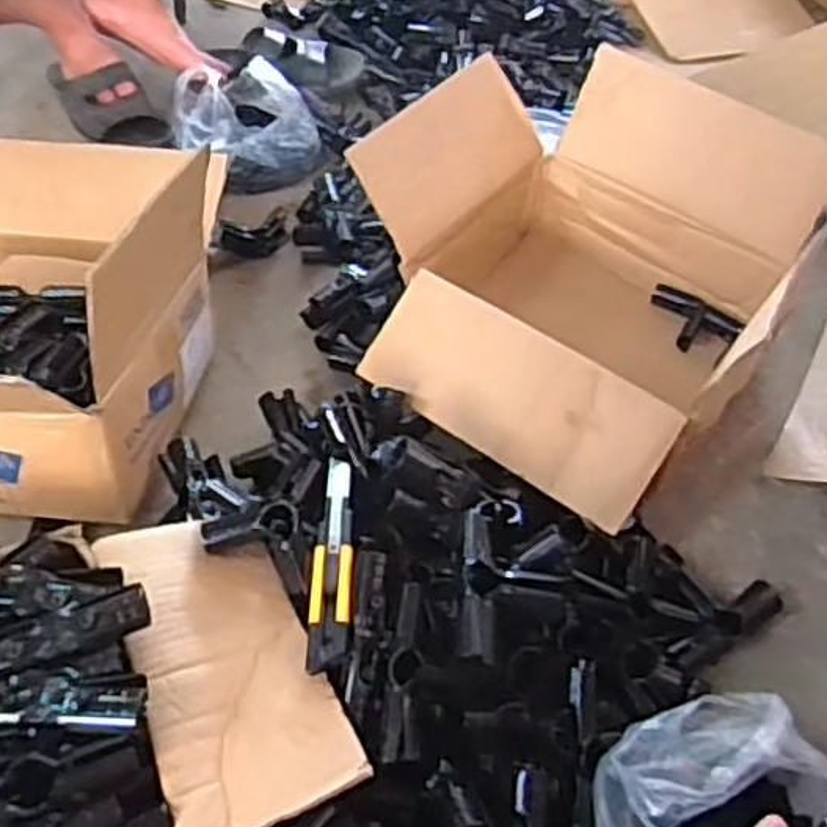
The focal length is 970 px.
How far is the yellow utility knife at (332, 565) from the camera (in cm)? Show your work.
Opposite edges: (339, 459), (324, 672)
Actual span across the view ≈ 17.4 cm
Apparent span = √((339 - 324)² + (672 - 459)²) = 214 px
Distance = focal length · actual span / apparent span = 970 · 17.4 / 214 = 78.9 cm
